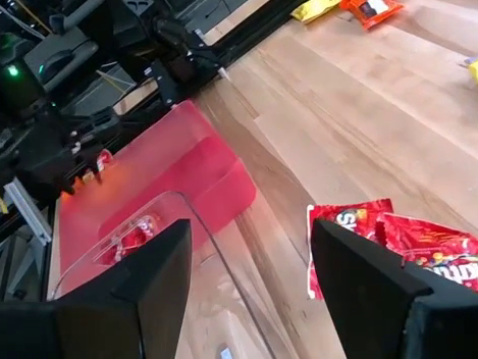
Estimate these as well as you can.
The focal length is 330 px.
**Gripper needs to face the red foil packet @ (441, 248). What's the shift across and up/down? Answer in a sentence.**
Jog 14.7 centimetres to the right and 7.9 centimetres down.

**How far must the jaws travel forward to reach the level of the red foil packet @ (441, 248)? Tell me briefly.**
Approximately 11.1 centimetres.

